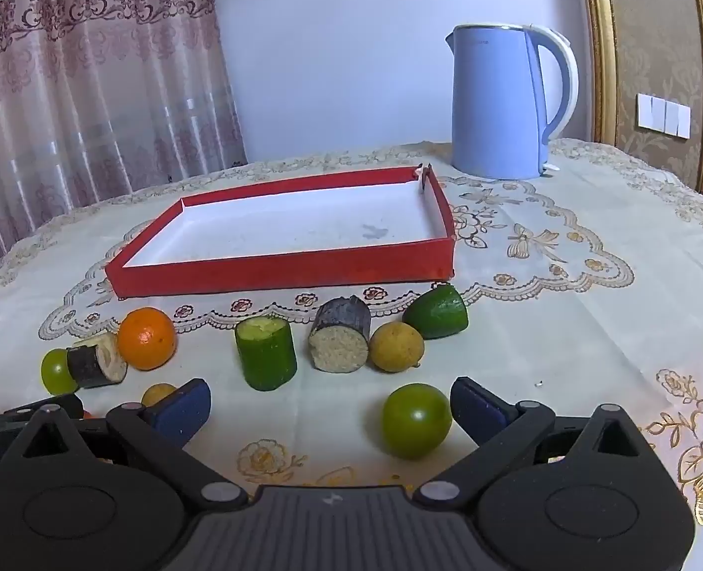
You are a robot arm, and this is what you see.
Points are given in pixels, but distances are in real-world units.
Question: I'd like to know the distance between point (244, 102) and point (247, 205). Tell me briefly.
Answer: Straight-line distance, point (244, 102) to point (247, 205): 1008 millimetres.

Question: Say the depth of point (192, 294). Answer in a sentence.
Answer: As far as I can tell, point (192, 294) is 300 millimetres from the camera.

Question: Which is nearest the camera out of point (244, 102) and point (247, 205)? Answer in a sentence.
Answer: Of point (244, 102) and point (247, 205), the shallower in depth is point (247, 205).

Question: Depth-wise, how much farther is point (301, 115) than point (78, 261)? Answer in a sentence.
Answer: With point (78, 261) set to zero depth, point (301, 115) sits at 766 millimetres.

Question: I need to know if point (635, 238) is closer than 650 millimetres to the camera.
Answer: yes

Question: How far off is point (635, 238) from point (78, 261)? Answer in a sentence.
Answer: The Euclidean distance from point (78, 261) to point (635, 238) measures 678 millimetres.

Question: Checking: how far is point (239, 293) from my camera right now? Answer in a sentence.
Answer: From where the picture was taken, point (239, 293) is about 292 millimetres away.

